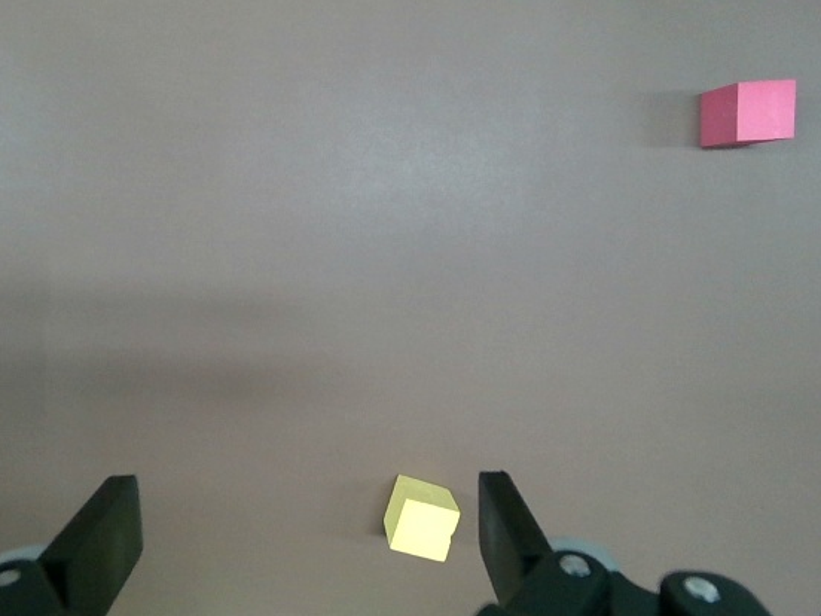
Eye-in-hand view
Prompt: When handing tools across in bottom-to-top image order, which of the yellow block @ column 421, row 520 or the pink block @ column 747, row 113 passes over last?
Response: the pink block

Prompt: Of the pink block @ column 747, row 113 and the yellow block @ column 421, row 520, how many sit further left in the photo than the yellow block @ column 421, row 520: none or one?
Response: none

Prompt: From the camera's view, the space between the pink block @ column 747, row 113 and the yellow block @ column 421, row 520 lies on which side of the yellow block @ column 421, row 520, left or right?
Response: right

